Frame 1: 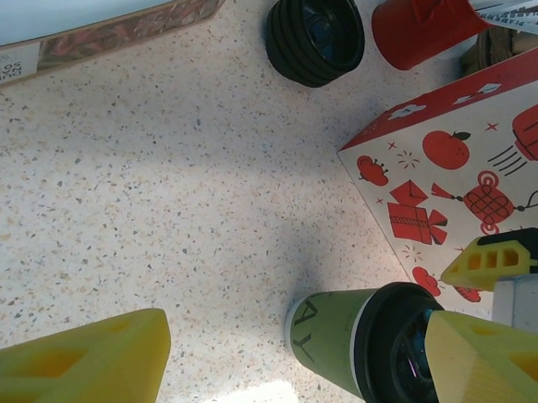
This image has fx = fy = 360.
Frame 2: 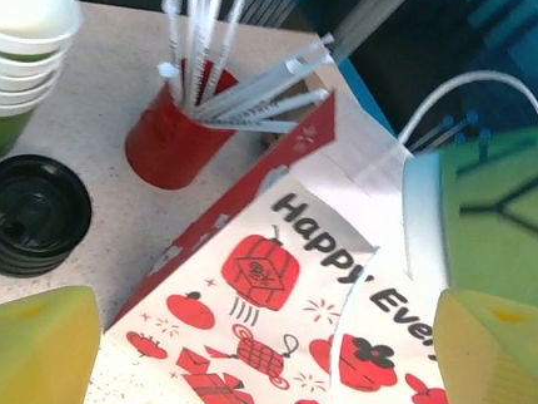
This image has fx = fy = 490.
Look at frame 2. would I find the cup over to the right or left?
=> left
